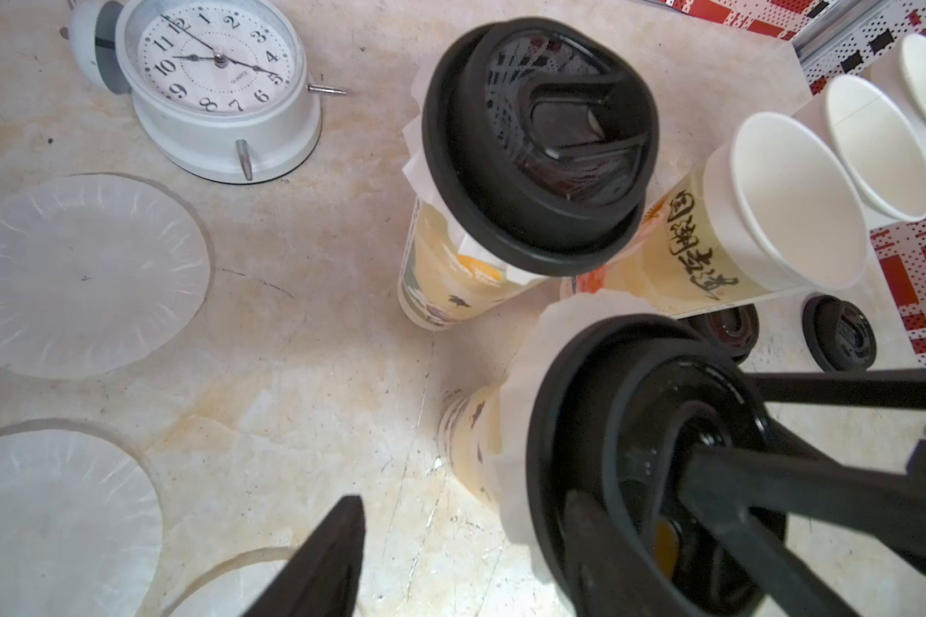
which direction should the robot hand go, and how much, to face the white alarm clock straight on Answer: Shift it 16.5 cm left and 11.3 cm up.
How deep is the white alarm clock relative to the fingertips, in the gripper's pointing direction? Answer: It's 21.9 cm.
